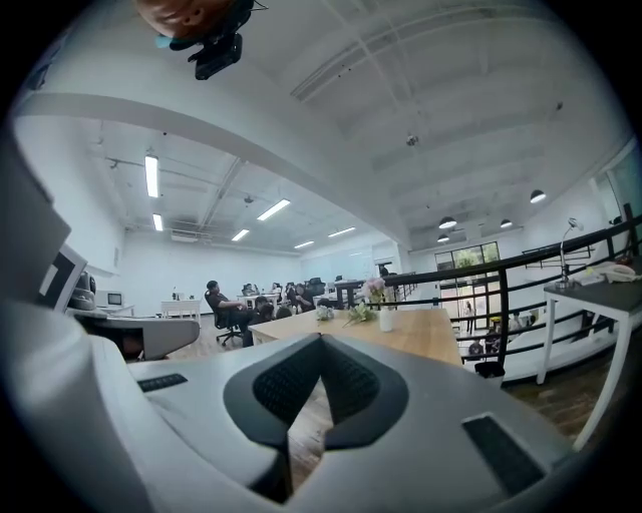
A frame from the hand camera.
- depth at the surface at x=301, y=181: 152.1 centimetres
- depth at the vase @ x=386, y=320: 71.2 centimetres
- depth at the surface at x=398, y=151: 270.1 centimetres
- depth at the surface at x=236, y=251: 602.5 centimetres
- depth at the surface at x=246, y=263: 626.0 centimetres
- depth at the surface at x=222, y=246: 561.3 centimetres
